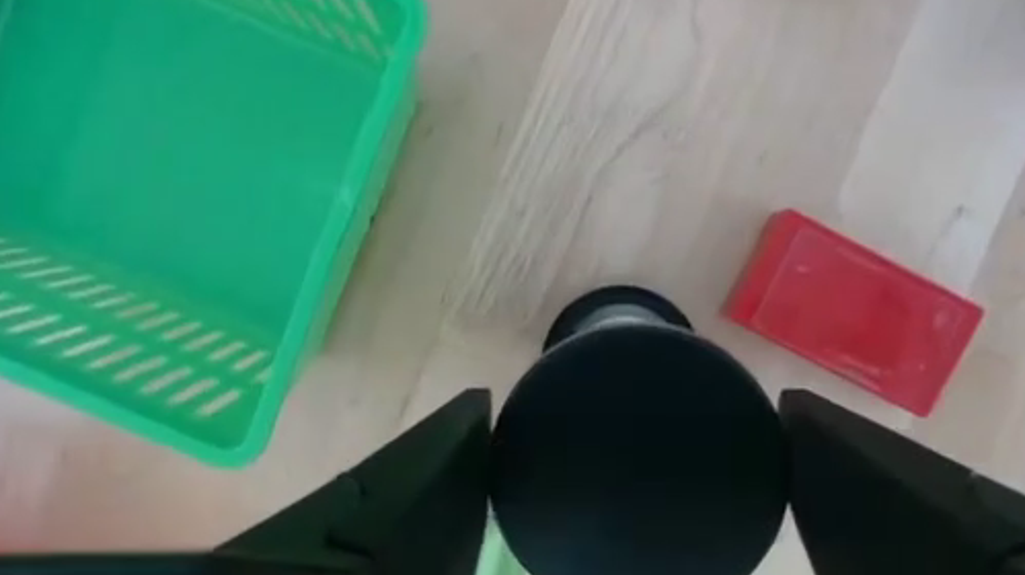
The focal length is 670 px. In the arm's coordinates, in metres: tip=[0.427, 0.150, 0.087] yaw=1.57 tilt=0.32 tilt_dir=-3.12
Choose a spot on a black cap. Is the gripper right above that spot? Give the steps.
Black cap: at (633, 475)
Where the gripper would land: (633, 412)
Gap right in the picture ~ -0.001 m
Gap up in the picture ~ -0.005 m
Picture right, in the arm's axes = (cos(yaw), sin(yaw)) = (cos(1.57), sin(1.57)) = (0.001, 1.000)
Picture up, in the arm's axes = (-sin(yaw), cos(yaw)) = (-1.000, 0.001)
Move = gap right * picture right + gap up * picture up = -0.001 * (0.001, 1.000) + (-0.005) * (-1.000, 0.001) = (0.005, -0.001) m
Goal = tip + move = (0.427, 0.150) + (0.005, -0.001) = (0.432, 0.149) m
Length of the move = sqrt(0.005**2 + (-0.001)**2) = 0.005 m
Lined up (within 0.02 m)? 0.005 < 0.02, so yes
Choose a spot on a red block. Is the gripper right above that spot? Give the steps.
Red block: at (853, 311)
Where the gripper would land: (633, 412)
Gap right in the picture ~ 0.065 m
Gap up in the picture ~ 0.013 m
Picture right, in the arm's axes = (cos(yaw), sin(yaw)) = (cos(1.57), sin(1.57)) = (0.001, 1.000)
Picture up, in the arm's axes = (-sin(yaw), cos(yaw)) = (-1.000, 0.001)
Move = gap right * picture right + gap up * picture up = 0.065 * (0.001, 1.000) + 0.013 * (-1.000, 0.001) = (-0.013, 0.065) m
Goal = tip + move = (0.427, 0.150) + (-0.013, 0.065) = (0.414, 0.215) m
Length of the move = sqrt((-0.013)**2 + 0.065**2) = 0.066 m
Lined up (within 0.02 m)? 0.066 >= 0.02, so no
